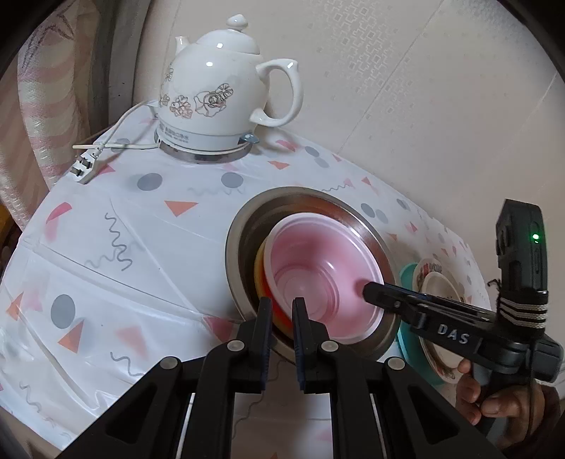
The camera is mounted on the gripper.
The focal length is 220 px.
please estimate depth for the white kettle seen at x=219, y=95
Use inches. 7.3
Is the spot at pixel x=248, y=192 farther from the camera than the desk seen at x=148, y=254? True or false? True
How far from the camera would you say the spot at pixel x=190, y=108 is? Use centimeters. 19.0
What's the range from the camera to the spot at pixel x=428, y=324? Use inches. 3.7
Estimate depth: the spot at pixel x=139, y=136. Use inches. 9.3
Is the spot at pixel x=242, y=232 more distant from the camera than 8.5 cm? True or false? True
